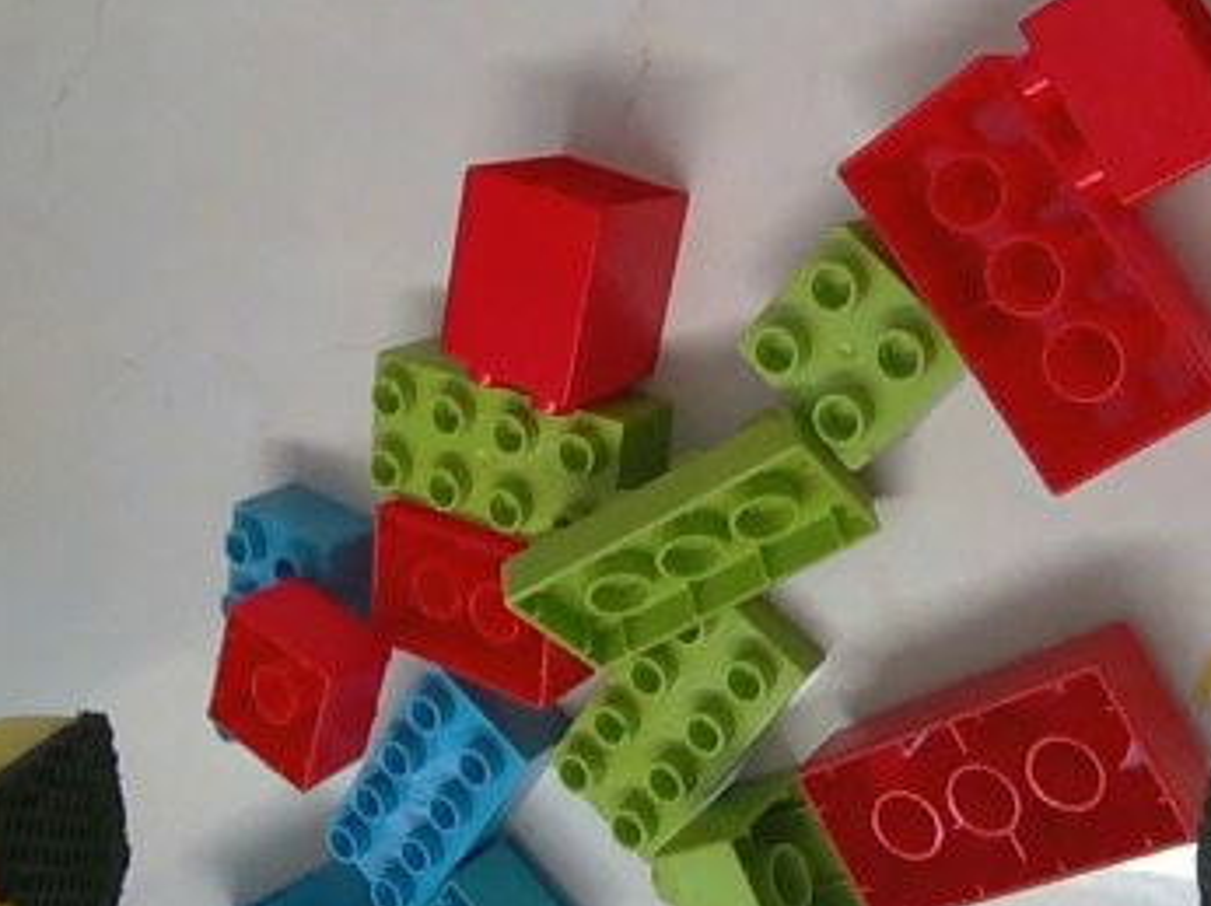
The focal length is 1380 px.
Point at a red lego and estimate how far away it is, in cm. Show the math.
Pixel: (1051, 767)
Edges: (839, 850), (1186, 718)
Size in the image = sqrt((1186 - 839)^2 + (850 - 718)^2) = 371 px
Physical size: about 6.6 cm
Distance = focal length * physical size / size in the image = 1380 * 6.6 / 371 = 24.5 cm
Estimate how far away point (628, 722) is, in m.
0.28
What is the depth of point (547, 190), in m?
0.25
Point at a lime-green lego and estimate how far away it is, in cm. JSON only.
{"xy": [757, 890], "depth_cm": 25.6}
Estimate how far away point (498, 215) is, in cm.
25.7
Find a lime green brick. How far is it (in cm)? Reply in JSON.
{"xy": [764, 505], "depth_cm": 25.5}
